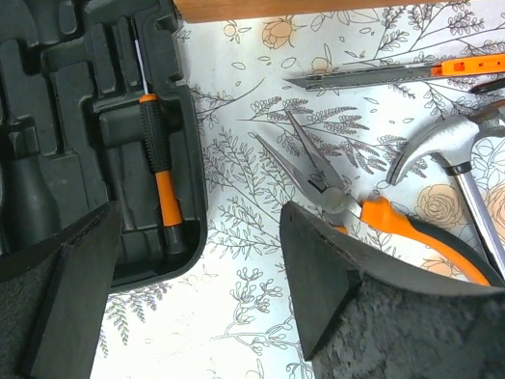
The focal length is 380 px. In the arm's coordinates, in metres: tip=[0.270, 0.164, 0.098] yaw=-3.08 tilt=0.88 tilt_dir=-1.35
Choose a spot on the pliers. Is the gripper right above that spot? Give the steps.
Pliers: at (323, 185)
Going straight down, the gripper lands at: (227, 192)
Gap right in the image ~ 0.058 m
Gap up in the image ~ 0.005 m
Image right, in the arm's axes = (cos(yaw), sin(yaw)) = (cos(-3.08), sin(-3.08)) = (-0.998, -0.062)
Image up, in the arm's axes = (-sin(yaw), cos(yaw)) = (0.062, -0.998)
Move = gap right * image right + gap up * image up = 0.058 * (-0.998, -0.062) + 0.005 * (0.062, -0.998) = (-0.058, -0.009) m
Target = tip + move = (0.270, 0.164) + (-0.058, -0.009) = (0.212, 0.155) m
Distance to move = sqrt((-0.058)**2 + (-0.009)**2) = 0.059 m
Lined up (within 0.02 m)? 0.059 >= 0.02, so no
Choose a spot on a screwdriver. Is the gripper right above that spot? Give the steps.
Screwdriver: at (155, 135)
Going straight down, the gripper lands at: (227, 192)
Gap right in the image ~ -0.039 m
Gap up in the image ~ 0.034 m
Image right, in the arm's axes = (cos(yaw), sin(yaw)) = (cos(-3.08), sin(-3.08)) = (-0.998, -0.062)
Image up, in the arm's axes = (-sin(yaw), cos(yaw)) = (0.062, -0.998)
Move = gap right * image right + gap up * image up = -0.039 * (-0.998, -0.062) + 0.034 * (0.062, -0.998) = (0.041, -0.032) m
Target = tip + move = (0.270, 0.164) + (0.041, -0.032) = (0.311, 0.132) m
Distance to move = sqrt(0.041**2 + (-0.032)**2) = 0.052 m
Lined up (within 0.02 m)? 0.052 >= 0.02, so no
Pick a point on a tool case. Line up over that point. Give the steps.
Tool case: at (16, 135)
Going straight down, the gripper lands at: (227, 192)
Gap right in the image ~ -0.136 m
Gap up in the image ~ 0.036 m
Image right, in the arm's axes = (cos(yaw), sin(yaw)) = (cos(-3.08), sin(-3.08)) = (-0.998, -0.062)
Image up, in the arm's axes = (-sin(yaw), cos(yaw)) = (0.062, -0.998)
Move = gap right * image right + gap up * image up = -0.136 * (-0.998, -0.062) + 0.036 * (0.062, -0.998) = (0.138, -0.027) m
Target = tip + move = (0.270, 0.164) + (0.138, -0.027) = (0.408, 0.137) m
Distance to move = sqrt(0.138**2 + (-0.027)**2) = 0.141 m
Lined up to begin with (within 0.02 m)? 0.141 >= 0.02, so no
